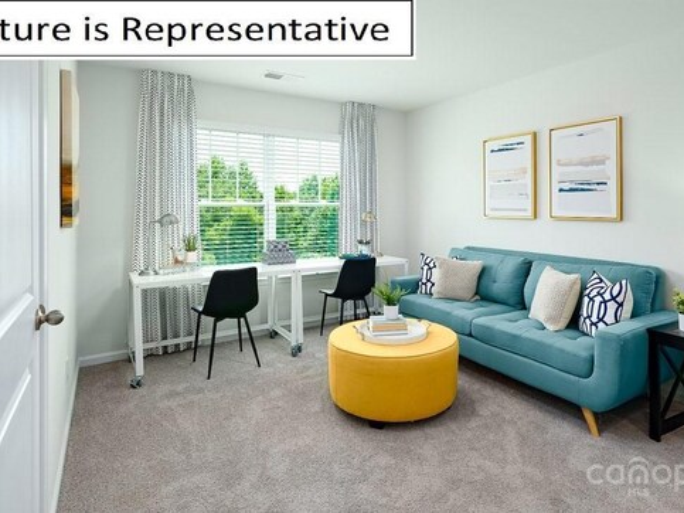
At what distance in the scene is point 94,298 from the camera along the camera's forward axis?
12.9ft

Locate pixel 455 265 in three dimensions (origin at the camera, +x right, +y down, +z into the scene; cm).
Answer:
(99, 8, 395)

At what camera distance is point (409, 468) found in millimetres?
2192

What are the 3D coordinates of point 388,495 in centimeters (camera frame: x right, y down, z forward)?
(21, 104, 200)

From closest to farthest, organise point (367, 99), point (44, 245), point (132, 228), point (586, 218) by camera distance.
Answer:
point (44, 245)
point (586, 218)
point (132, 228)
point (367, 99)

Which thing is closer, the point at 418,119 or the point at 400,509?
the point at 400,509

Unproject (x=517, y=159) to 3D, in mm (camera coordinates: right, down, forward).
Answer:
(1551, -855, 3939)

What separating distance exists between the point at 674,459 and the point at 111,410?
3200 mm

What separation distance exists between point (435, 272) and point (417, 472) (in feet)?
6.98

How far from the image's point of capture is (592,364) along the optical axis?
8.02 ft

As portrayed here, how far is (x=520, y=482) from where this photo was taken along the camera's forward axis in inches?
80.1

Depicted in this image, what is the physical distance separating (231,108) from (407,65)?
1.72 m

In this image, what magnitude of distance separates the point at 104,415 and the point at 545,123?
150 inches

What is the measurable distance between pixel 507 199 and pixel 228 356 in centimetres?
281

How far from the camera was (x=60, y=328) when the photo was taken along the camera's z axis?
2.55 m

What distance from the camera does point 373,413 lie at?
8.53 ft

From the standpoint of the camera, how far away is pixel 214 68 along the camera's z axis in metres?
3.90

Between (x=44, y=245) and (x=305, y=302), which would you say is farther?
(x=305, y=302)

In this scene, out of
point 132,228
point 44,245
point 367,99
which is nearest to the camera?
point 44,245

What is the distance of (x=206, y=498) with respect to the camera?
2067mm

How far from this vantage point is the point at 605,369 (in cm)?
235

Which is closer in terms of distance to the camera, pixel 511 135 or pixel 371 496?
pixel 371 496

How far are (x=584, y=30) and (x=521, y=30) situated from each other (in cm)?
40
